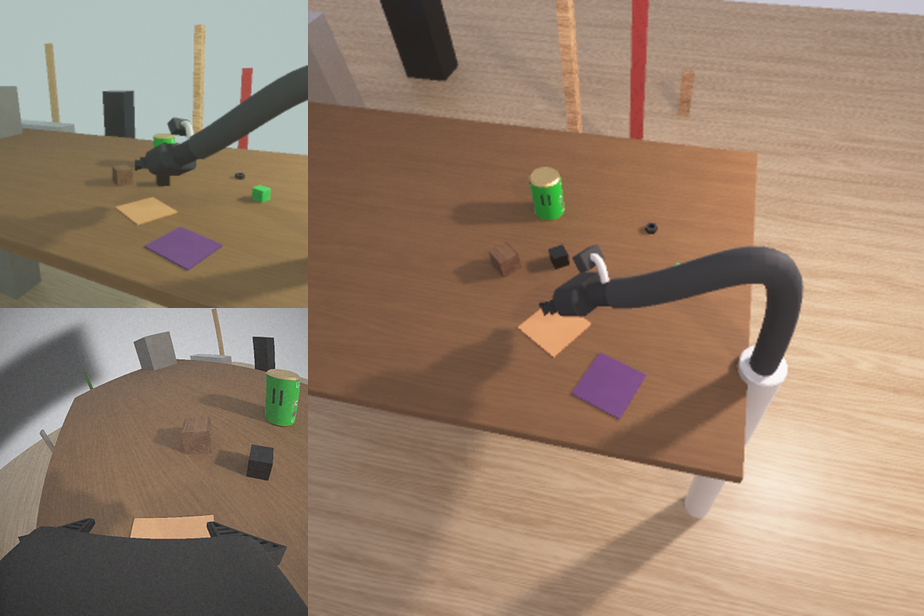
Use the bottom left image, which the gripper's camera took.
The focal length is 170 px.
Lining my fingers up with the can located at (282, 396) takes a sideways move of 23.2 cm right.
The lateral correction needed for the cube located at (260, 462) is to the right.
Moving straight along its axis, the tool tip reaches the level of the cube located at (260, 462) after 10.0 cm.
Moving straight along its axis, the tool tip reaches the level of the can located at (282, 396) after 17.0 cm.
